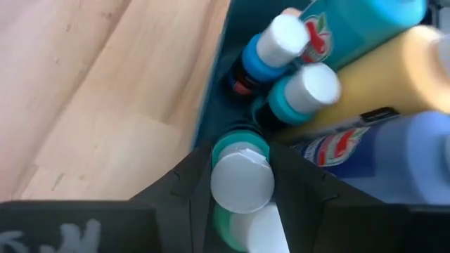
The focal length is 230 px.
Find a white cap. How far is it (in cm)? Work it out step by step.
Location: (283, 41)
Opposite edges: (262, 60), (301, 22)
Apparent size = √((301 - 262)² + (60 - 22)²) = 54 px
True size ≈ 3.2 cm
Distance from the camera = focal length · true size / apparent size = 230 · 3.2 / 54 = 13.6 cm
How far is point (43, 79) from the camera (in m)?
0.178
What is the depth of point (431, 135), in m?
0.096
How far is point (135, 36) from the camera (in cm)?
21.0
